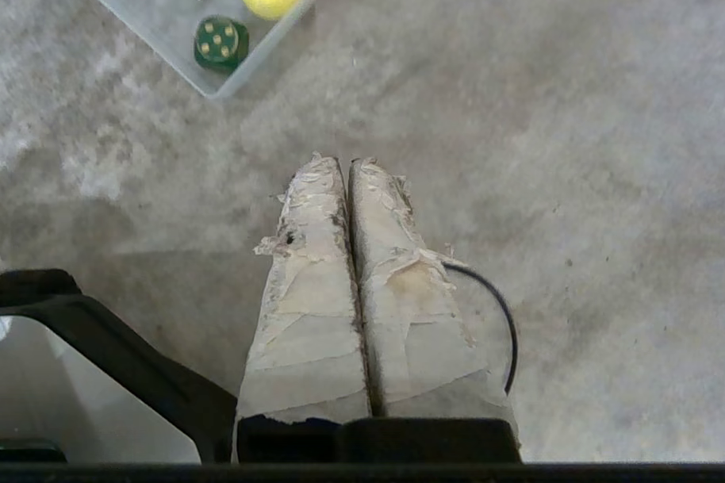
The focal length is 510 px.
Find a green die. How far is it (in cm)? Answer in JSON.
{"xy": [219, 44], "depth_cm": 54.7}
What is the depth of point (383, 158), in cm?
58.9
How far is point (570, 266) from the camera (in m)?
0.581
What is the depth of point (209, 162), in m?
0.605
